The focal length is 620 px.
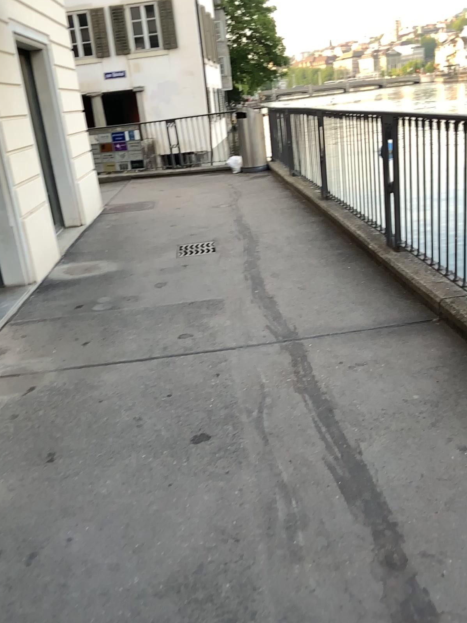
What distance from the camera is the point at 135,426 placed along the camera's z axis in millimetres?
2835

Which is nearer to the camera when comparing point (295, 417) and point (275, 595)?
point (275, 595)

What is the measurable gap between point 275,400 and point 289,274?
197 cm

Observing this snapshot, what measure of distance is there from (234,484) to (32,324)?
2.49m

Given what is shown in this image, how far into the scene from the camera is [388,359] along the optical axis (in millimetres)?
3183

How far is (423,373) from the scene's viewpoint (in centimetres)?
299

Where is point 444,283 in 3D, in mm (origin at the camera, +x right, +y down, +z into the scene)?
(1239, -166, 3633)

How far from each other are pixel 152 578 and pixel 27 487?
30.8 inches

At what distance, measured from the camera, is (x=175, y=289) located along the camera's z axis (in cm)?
476

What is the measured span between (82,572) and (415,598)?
102cm

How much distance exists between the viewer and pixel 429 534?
196 centimetres

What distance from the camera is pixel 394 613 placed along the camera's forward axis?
67.2 inches

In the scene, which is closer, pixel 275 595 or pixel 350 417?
pixel 275 595

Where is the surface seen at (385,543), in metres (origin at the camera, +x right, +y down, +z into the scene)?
(0.47, 0.72, 1.95)

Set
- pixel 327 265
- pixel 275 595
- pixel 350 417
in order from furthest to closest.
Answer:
pixel 327 265 → pixel 350 417 → pixel 275 595

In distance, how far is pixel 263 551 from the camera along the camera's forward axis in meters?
1.99

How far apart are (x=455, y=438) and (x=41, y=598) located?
1.60 metres

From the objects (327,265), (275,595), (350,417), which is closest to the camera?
(275,595)

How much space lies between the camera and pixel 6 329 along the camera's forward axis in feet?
14.0

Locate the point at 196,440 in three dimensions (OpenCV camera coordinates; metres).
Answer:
(-0.16, 0.55, 2.66)

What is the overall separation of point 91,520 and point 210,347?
1532 millimetres

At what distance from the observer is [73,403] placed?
312cm
